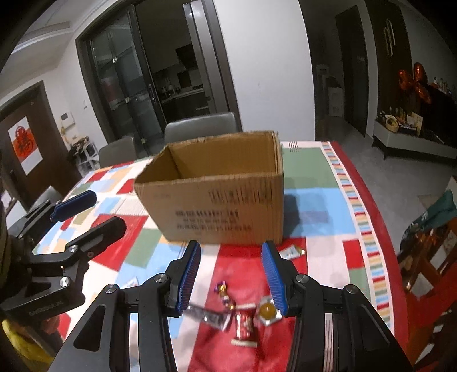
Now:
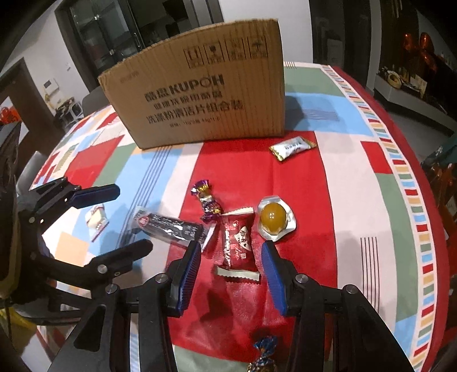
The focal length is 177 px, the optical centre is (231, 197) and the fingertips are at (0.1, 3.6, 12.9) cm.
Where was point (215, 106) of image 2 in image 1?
[231, 227]
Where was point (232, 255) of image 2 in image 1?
[241, 333]
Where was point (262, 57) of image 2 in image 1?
[268, 203]
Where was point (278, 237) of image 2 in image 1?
[270, 322]
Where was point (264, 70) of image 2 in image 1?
[269, 211]
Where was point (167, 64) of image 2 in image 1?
[194, 197]
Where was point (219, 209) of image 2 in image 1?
[233, 305]
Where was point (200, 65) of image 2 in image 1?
[221, 203]
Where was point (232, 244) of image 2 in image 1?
[241, 328]
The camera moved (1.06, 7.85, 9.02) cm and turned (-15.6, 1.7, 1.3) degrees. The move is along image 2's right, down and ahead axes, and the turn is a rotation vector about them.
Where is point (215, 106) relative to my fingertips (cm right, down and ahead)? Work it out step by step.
Same point in image 1: (231, 227)
Lens distortion: too large to triangulate
Estimated depth ≈ 18.7 cm
Right of the camera ≈ -1.8 cm
Down from the camera ≈ -10.6 cm
From the fingertips = (right, down, depth) − fingertips = (-1.8, -10.6, 18.7) − (0.1, 3.6, 12.9) = (-1.9, -14.2, 5.8) cm
If I closed now, would that point be between the fingertips? no
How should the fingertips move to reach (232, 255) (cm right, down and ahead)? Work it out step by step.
Same point in image 1: (241, 333)
Lens distortion: too large to triangulate
Estimated depth ≈ 13.2 cm
Right of the camera ≈ 0.1 cm
Down from the camera ≈ 4.5 cm
From the fingertips = (right, down, depth) − fingertips = (0.1, 4.5, 13.2) − (0.1, 3.6, 12.9) = (0.0, 0.9, 0.3) cm
If I closed now, would that point be between the fingertips? yes
